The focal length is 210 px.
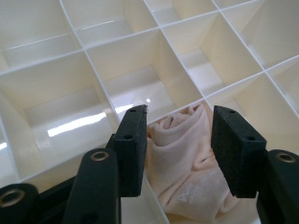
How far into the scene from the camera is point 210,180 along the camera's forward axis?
116 millimetres

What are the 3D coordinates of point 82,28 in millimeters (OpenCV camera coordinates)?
(-63, -80, 199)

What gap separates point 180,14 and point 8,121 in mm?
185

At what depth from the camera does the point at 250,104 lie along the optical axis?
177mm

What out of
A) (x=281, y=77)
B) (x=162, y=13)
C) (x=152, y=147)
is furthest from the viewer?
(x=162, y=13)

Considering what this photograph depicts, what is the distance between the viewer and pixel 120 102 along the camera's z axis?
0.178 metres

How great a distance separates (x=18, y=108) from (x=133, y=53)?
95 mm

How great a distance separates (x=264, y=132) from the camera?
17.4 cm

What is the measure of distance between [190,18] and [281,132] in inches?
4.53

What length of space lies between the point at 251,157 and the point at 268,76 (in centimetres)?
10.4

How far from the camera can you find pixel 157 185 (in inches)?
4.76

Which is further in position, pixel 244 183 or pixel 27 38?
pixel 27 38

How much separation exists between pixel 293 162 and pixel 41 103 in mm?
169

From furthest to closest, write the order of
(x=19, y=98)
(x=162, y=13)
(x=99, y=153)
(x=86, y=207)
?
1. (x=162, y=13)
2. (x=19, y=98)
3. (x=99, y=153)
4. (x=86, y=207)

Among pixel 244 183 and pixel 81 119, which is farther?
pixel 81 119

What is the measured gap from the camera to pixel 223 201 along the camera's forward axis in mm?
113

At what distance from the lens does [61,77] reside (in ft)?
0.494

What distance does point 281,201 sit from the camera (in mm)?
55

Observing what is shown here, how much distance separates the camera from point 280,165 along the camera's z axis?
0.204ft

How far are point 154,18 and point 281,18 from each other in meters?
0.118

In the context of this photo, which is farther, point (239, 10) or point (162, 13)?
point (162, 13)

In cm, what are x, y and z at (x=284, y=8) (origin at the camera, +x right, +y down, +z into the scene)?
(11.8, -9.0, 17.4)

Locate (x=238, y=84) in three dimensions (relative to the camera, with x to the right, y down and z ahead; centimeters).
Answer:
(6.5, -2.0, 14.9)
